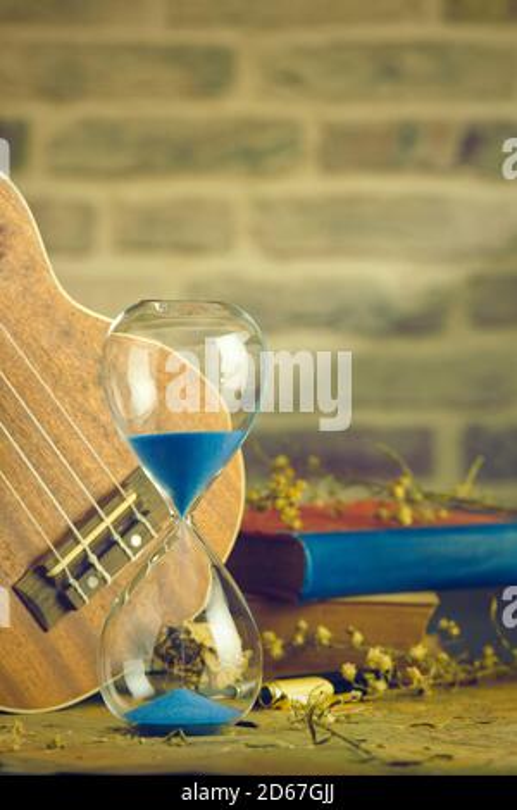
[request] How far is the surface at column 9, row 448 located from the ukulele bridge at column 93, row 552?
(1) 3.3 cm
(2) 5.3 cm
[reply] (2) 5.3 cm
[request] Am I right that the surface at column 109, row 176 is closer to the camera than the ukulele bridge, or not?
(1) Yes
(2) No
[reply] (2) No
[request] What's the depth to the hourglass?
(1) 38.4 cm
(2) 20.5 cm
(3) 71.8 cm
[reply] (3) 71.8 cm
